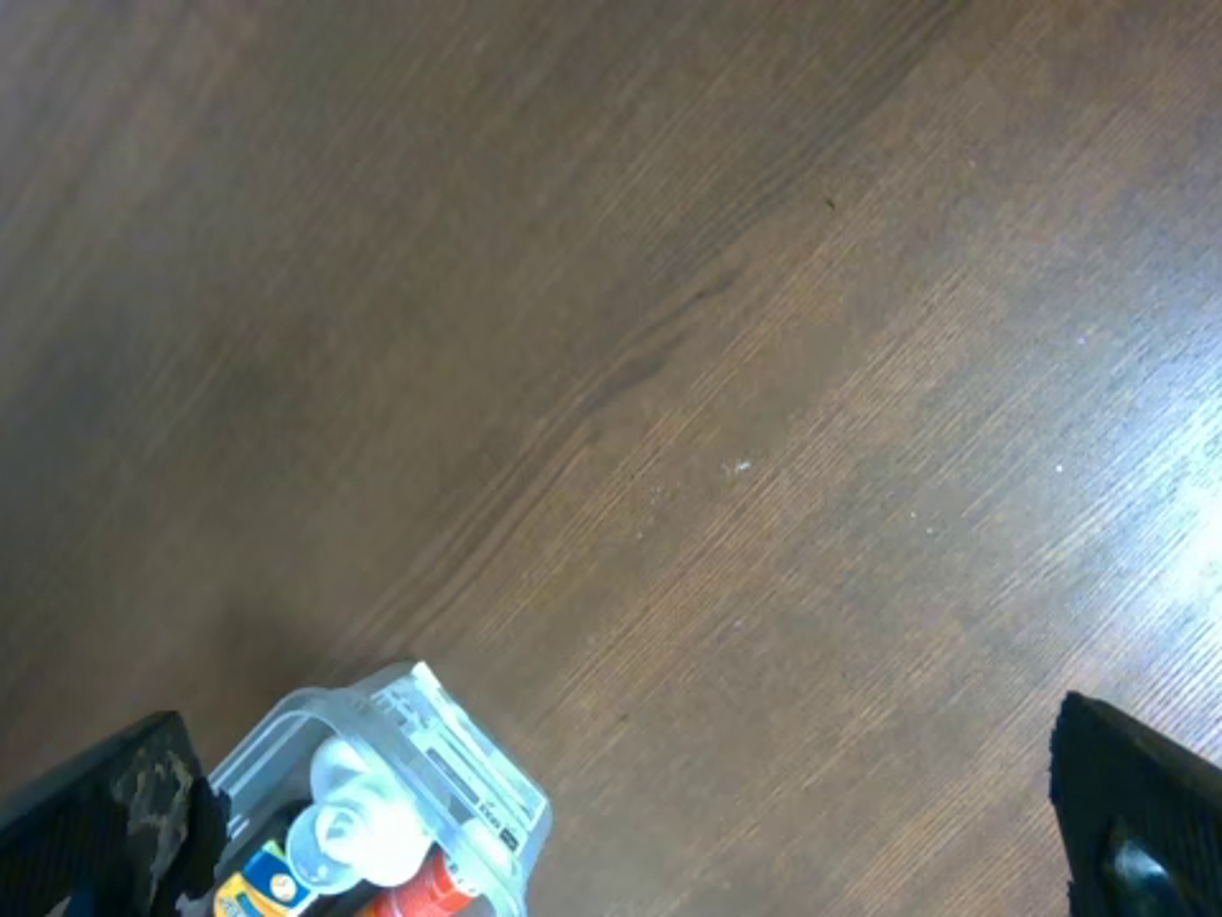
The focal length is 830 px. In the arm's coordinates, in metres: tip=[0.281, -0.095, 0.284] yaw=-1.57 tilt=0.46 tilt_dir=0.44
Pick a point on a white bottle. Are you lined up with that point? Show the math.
White bottle: pixel (357, 839)
Going straight down, the gripper lands at: (724, 521)
Error right in the image ≈ -0.149 m
Error up in the image ≈ -0.134 m
Image right, in the arm's axes = (cos(yaw), sin(yaw)) = (cos(-1.57), sin(-1.57)) = (0.001, -1.000)
Image up, in the arm's axes = (-sin(yaw), cos(yaw)) = (1.000, 0.001)
Move = error right × image right + error up × image up = -0.149 × (0.001, -1.000) + (-0.134) × (1.000, 0.001) = (-0.134, 0.149) m
Goal = tip + move = (0.281, -0.095) + (-0.134, 0.149) = (0.147, 0.054) m
Length of the move = √((-0.134)² + 0.149²) = 0.200 m
Lined up (within 0.02 m)? 0.200 ≥ 0.02, so no
